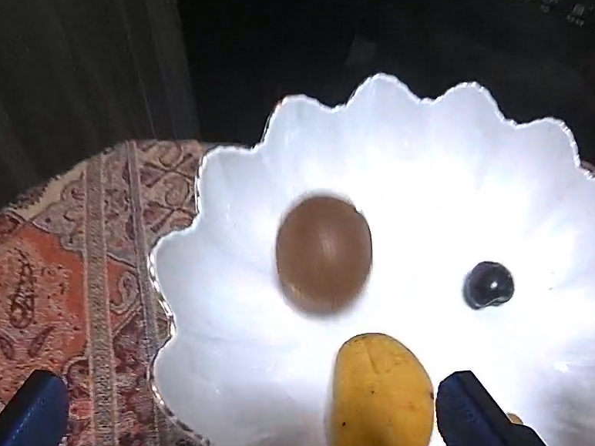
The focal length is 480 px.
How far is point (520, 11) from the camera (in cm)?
30.9
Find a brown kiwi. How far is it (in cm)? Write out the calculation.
Position in the image: (324, 253)
Endpoints: (323, 194), (323, 316)
Span in the image = 316 - 194 = 122 px
True span ≈ 6.4 cm
Depth = focal length * true span / span in the image = 480 * 6.4 / 122 = 25.2 cm
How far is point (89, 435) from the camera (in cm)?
23.3
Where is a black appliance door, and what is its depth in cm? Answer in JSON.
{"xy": [451, 28], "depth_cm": 35.7}
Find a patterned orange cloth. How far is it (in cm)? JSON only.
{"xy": [73, 337], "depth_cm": 27.0}
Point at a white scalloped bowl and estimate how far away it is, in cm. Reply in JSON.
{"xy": [566, 198], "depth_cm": 25.2}
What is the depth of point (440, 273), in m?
0.270
